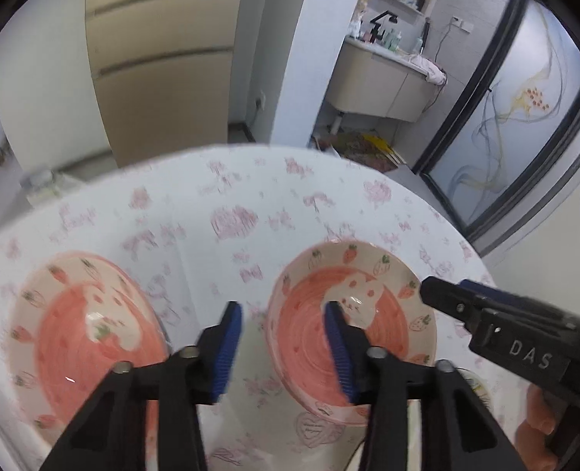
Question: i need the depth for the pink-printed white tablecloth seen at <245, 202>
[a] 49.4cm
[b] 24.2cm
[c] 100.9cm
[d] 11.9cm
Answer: [b] 24.2cm

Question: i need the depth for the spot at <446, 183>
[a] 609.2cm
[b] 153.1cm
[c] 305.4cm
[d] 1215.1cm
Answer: [b] 153.1cm

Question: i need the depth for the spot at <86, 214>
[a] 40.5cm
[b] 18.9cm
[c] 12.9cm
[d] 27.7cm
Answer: [b] 18.9cm

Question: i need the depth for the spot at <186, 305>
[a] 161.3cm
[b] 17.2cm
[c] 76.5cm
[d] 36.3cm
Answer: [b] 17.2cm

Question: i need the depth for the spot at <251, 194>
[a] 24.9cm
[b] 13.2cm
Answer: [a] 24.9cm

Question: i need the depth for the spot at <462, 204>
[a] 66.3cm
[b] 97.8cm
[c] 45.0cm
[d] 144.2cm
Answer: [d] 144.2cm

